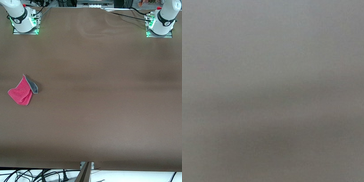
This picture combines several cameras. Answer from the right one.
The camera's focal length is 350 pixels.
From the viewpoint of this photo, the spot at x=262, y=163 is 60.0 cm away.
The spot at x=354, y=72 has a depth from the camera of 56.1 cm.
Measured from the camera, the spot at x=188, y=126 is 58.9 cm away.
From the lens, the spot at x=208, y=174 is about 60.8 cm away.
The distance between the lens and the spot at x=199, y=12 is 54.6 cm.
